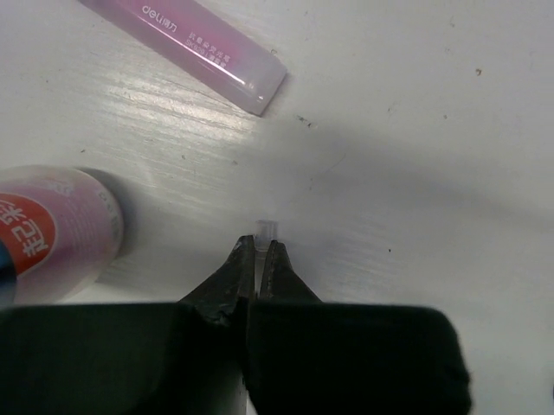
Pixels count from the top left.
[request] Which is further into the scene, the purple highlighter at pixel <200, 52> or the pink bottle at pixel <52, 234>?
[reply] the purple highlighter
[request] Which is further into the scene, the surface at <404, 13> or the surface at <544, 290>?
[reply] the surface at <544, 290>
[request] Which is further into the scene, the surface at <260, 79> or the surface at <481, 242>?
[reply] the surface at <481, 242>
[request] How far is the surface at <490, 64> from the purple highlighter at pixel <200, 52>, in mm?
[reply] 122 mm
